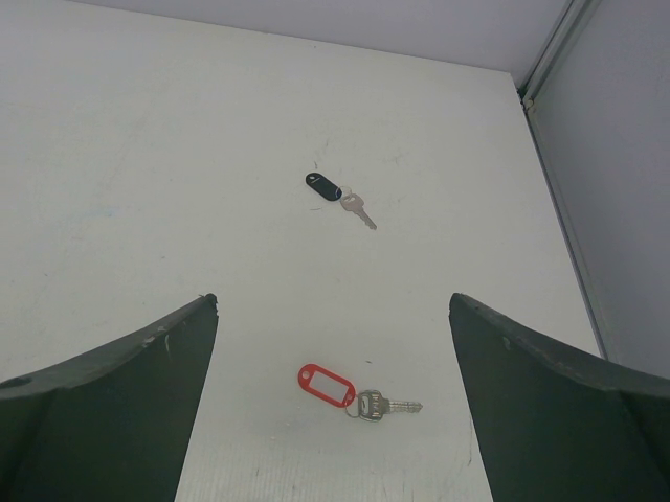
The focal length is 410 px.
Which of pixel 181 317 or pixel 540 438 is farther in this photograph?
pixel 181 317

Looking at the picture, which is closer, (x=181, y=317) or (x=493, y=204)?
(x=181, y=317)

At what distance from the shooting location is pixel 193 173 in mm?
444

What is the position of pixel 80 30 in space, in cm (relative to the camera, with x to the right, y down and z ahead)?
(-36.2, -31.9, 57.1)

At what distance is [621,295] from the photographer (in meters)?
0.435

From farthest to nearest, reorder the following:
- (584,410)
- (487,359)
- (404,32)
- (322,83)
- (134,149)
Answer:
(404,32), (322,83), (134,149), (487,359), (584,410)

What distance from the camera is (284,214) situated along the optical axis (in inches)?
16.78

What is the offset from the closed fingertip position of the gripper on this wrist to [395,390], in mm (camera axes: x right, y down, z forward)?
(50, 93, 186)

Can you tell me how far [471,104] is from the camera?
0.588 m

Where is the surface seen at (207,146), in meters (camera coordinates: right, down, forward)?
(-0.148, -0.126, 0.469)

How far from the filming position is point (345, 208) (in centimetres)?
44.1

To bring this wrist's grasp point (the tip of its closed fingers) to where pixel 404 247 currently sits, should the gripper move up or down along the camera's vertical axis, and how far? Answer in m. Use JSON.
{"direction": "up", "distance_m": 0.027}

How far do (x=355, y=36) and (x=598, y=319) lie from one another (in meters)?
0.519

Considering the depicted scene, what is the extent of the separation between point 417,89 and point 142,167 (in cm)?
39.0

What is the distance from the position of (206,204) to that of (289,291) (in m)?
0.133

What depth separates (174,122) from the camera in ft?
1.595

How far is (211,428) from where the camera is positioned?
0.990 feet

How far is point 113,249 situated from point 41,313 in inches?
3.06

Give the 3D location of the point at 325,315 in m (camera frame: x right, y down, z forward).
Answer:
(-0.010, 0.053, 0.366)

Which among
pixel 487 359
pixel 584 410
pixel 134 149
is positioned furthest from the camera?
pixel 134 149

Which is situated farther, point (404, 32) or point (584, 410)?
point (404, 32)

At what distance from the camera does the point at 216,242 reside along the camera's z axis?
1.299 feet

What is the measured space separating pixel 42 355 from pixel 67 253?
97 millimetres

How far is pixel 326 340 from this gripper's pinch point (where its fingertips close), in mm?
211

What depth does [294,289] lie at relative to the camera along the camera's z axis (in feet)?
1.239

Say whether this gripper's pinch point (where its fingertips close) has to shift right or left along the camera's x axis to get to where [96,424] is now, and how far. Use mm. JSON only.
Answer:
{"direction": "left", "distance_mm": 43}

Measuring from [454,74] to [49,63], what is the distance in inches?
22.23
